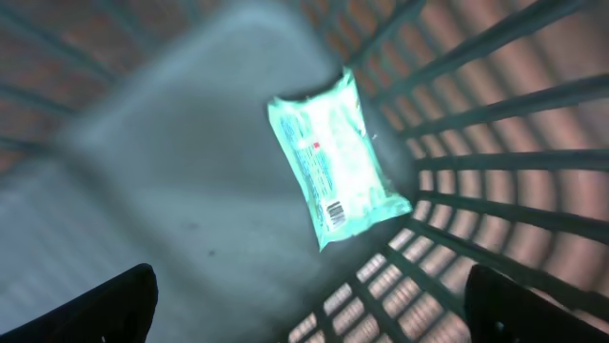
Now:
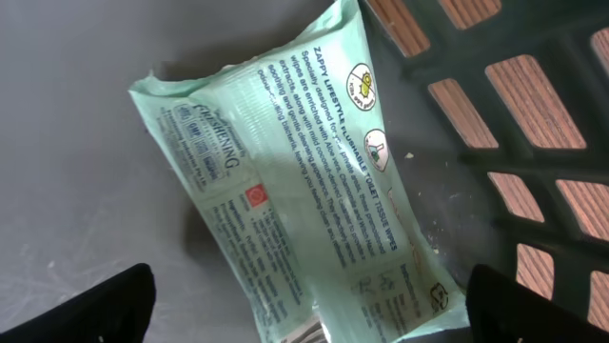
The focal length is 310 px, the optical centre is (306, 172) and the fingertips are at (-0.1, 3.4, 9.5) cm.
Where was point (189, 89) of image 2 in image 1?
[294, 103]
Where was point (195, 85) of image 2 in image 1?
[296, 102]
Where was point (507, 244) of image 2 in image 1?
[416, 173]
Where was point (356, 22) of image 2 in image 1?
[353, 85]
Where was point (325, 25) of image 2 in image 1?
[342, 85]
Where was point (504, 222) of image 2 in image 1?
[414, 163]
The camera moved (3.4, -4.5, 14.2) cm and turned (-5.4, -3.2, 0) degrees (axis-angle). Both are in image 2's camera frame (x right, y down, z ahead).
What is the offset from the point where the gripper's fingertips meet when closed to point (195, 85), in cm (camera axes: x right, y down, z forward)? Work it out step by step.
Match in image 1: (296, 102)
Lens distortion: small
Corrected for the turn = (296, 102) rotated by (5.4, 3.2, 0) degrees = (313, 71)
Disparity in x = 313 - 195 = 118 px
Pixels from centre = 313 - 306 = 7 px
Depth = (focal length * move right - pixels from centre * move ahead) / disparity = (310 * 3.4 - 7 * 14.2) / 118 = (1054 - 99.4) / 118 = 954.6 / 118 = 8.1 cm
Right of the camera = (x - centre x) * depth / focal length = (195 - 306) * 8.1 / 310 = -2.9 cm
Down from the camera = (y - centre y) * depth / focal length = (85 - 172) * 8.1 / 310 = -2.3 cm
Offset = (right, down, depth) - fingertips = (-2.9, -2.3, 8.1) - (-0.1, 3.4, 9.5) = (-2.8, -5.7, -1.4) cm
Between the fingers? no
